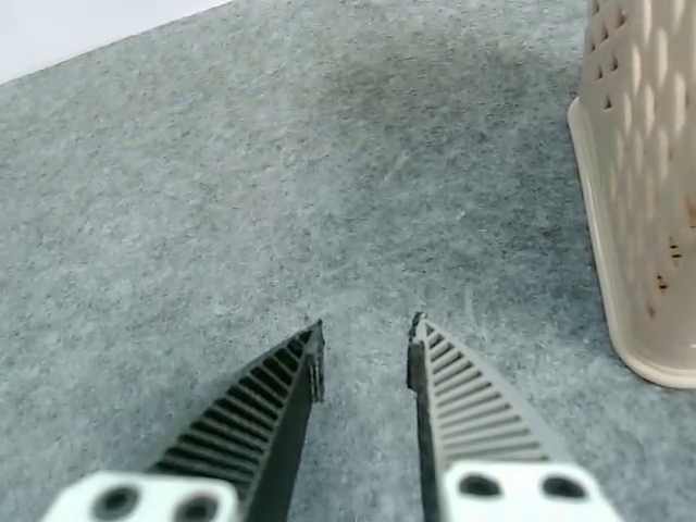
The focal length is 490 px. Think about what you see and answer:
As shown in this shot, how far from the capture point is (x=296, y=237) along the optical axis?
9.44 inches

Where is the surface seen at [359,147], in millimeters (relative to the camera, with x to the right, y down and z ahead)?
(6, -60, 261)

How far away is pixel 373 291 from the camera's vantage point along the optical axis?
0.21 metres

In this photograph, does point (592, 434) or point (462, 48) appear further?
point (462, 48)

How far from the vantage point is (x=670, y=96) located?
0.375 ft

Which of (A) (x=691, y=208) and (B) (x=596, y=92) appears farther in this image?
(B) (x=596, y=92)

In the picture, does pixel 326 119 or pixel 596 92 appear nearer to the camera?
pixel 596 92

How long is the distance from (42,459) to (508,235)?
222mm

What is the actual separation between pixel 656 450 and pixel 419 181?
142 millimetres

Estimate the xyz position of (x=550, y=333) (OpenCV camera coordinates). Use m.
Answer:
(0.074, 0.026, 0.179)

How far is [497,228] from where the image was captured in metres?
0.21

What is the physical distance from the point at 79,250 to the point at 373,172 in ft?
0.57

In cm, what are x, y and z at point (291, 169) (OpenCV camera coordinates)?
(-3.0, -5.0, 26.7)

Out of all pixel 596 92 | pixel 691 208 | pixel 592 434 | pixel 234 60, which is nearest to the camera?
pixel 691 208

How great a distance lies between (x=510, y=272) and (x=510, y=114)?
0.09 metres

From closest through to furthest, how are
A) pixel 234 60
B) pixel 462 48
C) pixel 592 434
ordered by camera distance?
pixel 592 434 → pixel 462 48 → pixel 234 60

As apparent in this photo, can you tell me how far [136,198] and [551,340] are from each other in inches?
9.42

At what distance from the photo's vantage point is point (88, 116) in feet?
1.19

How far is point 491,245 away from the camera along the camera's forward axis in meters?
0.21

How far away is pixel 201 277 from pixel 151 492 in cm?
17.7

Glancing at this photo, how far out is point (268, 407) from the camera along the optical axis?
99 millimetres

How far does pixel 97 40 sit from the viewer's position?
16.48 inches

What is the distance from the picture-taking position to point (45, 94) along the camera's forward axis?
0.40 metres
